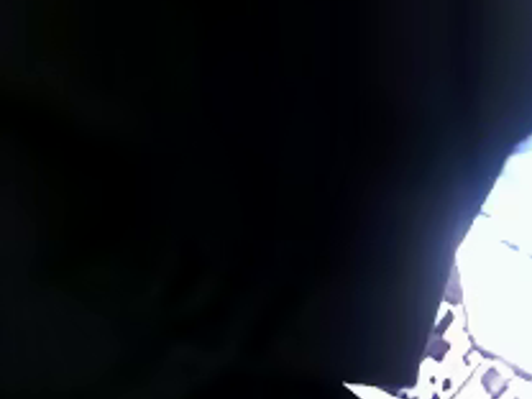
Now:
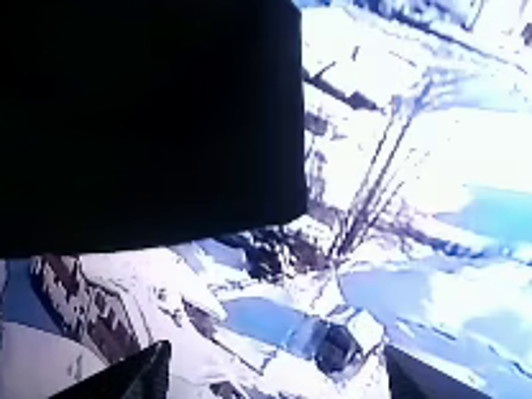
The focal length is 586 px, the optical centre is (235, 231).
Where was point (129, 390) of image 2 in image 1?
on the gripper
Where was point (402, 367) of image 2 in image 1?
on the gripper
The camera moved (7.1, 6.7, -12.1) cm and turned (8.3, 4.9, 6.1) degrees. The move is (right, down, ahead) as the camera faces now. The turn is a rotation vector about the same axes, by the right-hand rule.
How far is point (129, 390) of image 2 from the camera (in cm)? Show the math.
Match in image 1: it moves with the camera, so can't triangulate
Depth: about 13.3 cm
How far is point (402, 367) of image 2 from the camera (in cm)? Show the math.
Match in image 1: it moves with the camera, so can't triangulate
Depth: about 14.7 cm
